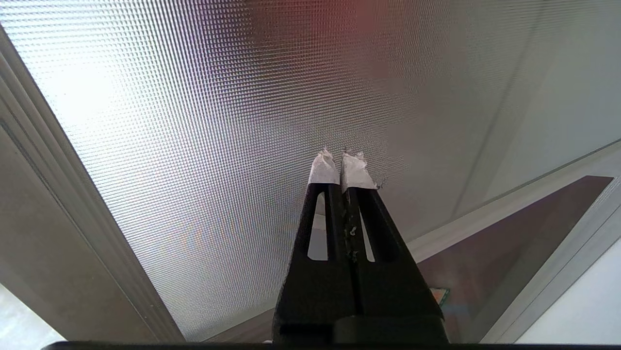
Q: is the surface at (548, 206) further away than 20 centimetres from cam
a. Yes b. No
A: a. Yes
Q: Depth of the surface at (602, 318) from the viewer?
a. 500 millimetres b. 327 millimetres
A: a. 500 millimetres
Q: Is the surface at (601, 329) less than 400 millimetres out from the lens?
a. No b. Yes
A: a. No
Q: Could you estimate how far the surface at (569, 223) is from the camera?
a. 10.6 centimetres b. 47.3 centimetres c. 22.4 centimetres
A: b. 47.3 centimetres
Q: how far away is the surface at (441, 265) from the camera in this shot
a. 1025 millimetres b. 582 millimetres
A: b. 582 millimetres
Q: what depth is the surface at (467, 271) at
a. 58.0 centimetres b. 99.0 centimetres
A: a. 58.0 centimetres
